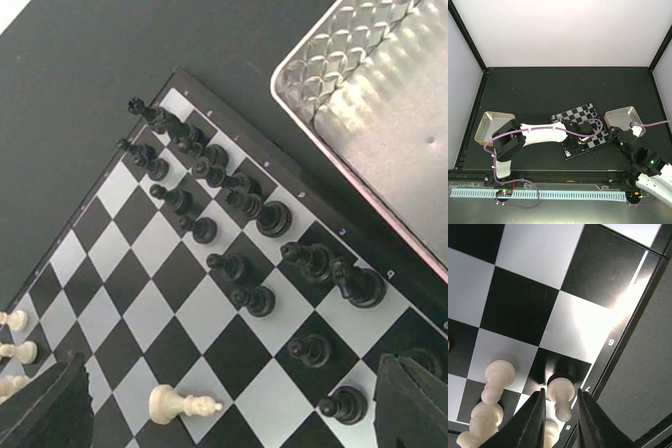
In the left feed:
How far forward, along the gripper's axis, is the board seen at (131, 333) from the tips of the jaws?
Approximately 17.7cm.

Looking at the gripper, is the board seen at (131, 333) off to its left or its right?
Confirmed: left.

